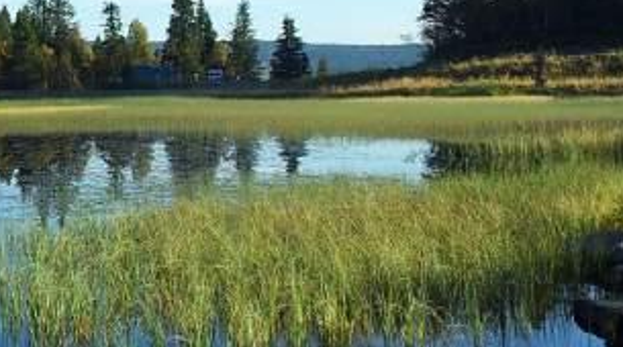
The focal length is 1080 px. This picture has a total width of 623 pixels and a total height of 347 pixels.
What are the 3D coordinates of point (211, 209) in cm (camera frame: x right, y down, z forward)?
(-201, 72, 2172)

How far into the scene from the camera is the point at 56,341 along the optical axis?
13.7m

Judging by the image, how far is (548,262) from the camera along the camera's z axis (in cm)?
1730

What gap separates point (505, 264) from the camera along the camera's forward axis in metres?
16.9

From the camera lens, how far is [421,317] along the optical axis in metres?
14.2

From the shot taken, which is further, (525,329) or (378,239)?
(378,239)

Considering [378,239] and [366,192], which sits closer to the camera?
[378,239]

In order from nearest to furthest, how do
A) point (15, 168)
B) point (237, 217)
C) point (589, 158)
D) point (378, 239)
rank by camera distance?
point (378, 239) < point (237, 217) < point (589, 158) < point (15, 168)

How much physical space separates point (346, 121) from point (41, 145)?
16224 millimetres

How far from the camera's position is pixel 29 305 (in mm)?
14610

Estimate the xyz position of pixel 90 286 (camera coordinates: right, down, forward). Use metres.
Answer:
(-3.20, 1.66, 15.53)

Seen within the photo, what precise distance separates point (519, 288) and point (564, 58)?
68461 millimetres

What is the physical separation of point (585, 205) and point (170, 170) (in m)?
16.1

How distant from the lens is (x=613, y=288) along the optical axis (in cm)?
1659

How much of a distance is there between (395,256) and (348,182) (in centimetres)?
1006

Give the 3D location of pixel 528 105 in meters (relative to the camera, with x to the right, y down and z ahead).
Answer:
(11.25, -3.63, 59.09)

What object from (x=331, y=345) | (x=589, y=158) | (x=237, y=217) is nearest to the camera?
(x=331, y=345)

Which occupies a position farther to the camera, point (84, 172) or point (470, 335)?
point (84, 172)

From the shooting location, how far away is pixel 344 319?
1405cm

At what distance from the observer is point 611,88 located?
6826 centimetres

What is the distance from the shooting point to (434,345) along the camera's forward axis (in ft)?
45.6

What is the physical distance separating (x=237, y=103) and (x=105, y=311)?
63895 mm

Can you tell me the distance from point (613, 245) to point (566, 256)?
0.71m
